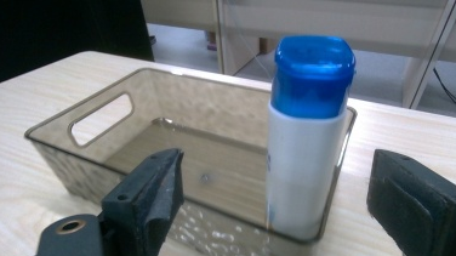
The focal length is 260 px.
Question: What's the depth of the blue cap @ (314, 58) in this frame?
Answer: around 4.0in

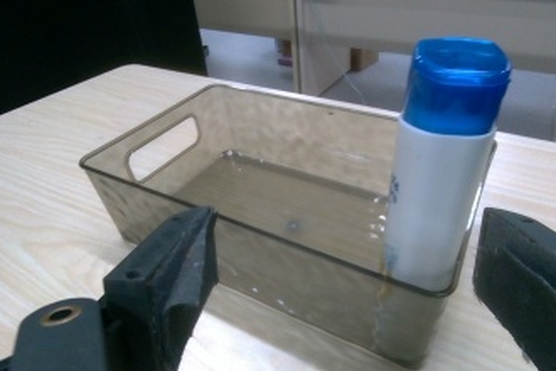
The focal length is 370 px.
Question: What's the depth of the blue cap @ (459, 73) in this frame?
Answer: around 4.6in

